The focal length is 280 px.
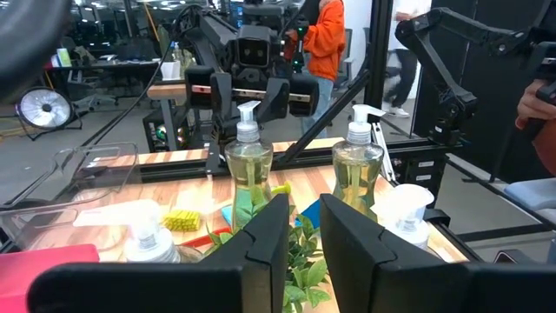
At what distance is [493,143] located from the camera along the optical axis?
7.142ft

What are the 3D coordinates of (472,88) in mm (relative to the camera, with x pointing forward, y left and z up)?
(2289, -1580, 584)

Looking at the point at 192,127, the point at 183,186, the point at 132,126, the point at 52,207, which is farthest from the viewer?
the point at 132,126

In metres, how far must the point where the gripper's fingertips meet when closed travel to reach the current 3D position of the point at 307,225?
0.323

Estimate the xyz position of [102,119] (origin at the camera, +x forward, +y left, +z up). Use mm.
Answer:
(3984, 2528, 567)

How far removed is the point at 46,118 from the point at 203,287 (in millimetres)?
4587

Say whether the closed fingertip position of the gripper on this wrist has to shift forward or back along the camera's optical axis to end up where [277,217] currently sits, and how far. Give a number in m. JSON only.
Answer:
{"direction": "back", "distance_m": 0.027}

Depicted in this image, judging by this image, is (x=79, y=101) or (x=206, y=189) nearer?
(x=206, y=189)

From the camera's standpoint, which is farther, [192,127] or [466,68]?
[192,127]

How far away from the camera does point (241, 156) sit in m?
0.330

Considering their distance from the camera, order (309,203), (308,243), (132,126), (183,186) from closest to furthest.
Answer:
(308,243), (309,203), (183,186), (132,126)

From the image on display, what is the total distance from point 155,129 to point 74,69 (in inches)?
87.05

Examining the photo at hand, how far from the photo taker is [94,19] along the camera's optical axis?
11.911 feet

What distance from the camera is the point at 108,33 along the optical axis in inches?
145.34

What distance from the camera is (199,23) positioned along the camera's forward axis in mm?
593

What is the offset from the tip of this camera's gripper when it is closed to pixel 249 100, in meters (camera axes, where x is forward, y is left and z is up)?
(0.293, 0.053, 0.103)

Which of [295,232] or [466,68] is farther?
[466,68]

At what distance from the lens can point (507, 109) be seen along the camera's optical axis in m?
2.034

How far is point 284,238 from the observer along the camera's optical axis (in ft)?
0.256

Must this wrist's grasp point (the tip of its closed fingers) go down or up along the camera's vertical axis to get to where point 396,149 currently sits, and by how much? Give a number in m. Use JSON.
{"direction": "up", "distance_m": 0.044}

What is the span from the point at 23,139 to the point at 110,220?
4.549m

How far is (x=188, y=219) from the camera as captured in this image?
52.5 centimetres

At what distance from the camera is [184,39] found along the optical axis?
0.647m

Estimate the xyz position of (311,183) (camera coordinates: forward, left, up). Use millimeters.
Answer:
(656, -73, -55)

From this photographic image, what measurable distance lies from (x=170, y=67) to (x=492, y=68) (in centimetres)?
238.1

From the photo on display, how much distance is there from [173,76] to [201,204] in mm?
1668

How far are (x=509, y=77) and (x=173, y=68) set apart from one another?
2395mm
